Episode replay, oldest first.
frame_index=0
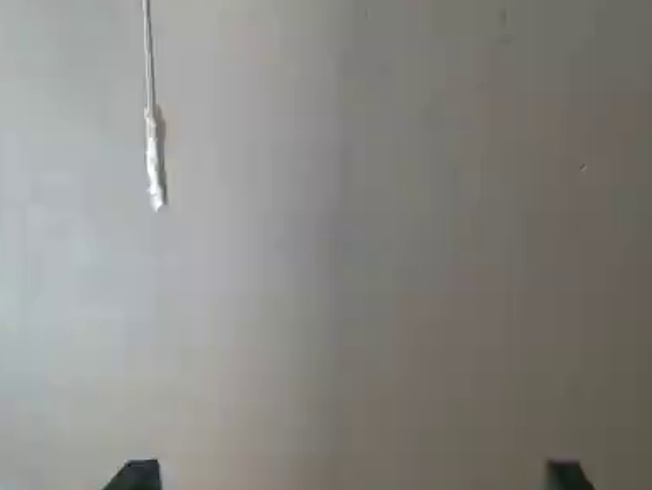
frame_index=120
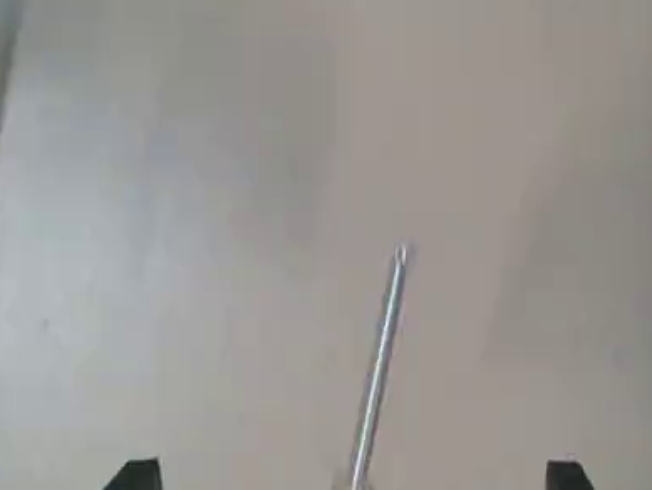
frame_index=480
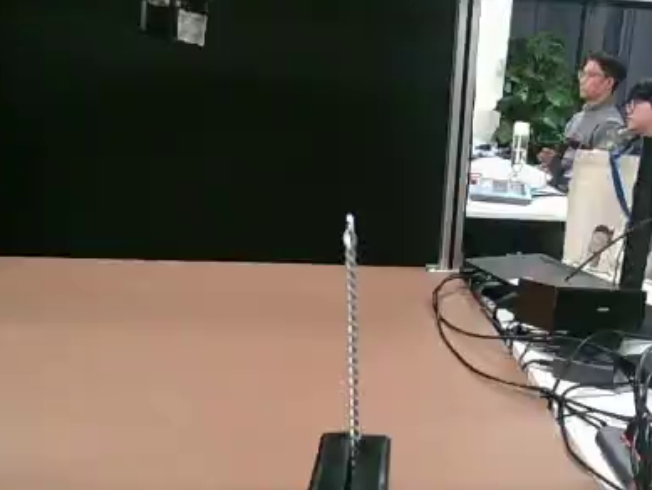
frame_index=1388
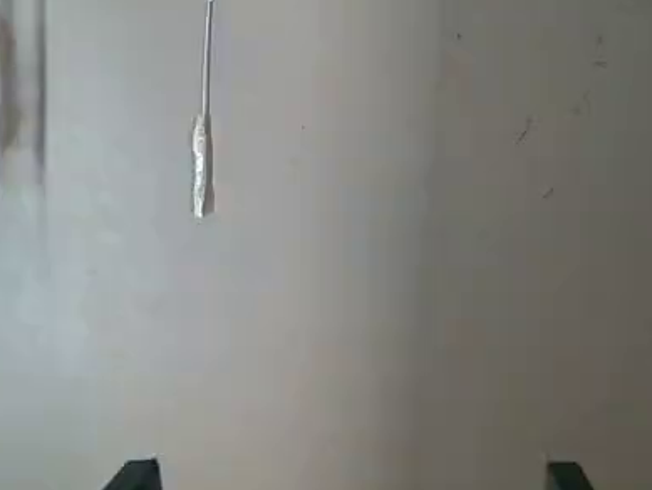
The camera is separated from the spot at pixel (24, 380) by 0.67 metres.
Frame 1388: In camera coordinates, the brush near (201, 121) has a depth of 0.59 metres.
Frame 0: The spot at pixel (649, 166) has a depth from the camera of 0.54 metres.
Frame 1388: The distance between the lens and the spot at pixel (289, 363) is 0.62 metres.
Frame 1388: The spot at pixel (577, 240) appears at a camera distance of 0.56 metres.
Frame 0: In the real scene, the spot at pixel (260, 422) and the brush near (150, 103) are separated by 0.32 metres, point to point.
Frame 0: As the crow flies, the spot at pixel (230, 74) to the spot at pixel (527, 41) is 0.26 metres.
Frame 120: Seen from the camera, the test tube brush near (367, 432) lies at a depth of 0.27 metres.
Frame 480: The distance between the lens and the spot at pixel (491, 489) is 0.63 metres.
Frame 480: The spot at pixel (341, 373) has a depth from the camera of 0.88 metres.
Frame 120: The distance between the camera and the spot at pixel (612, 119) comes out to 0.24 metres.
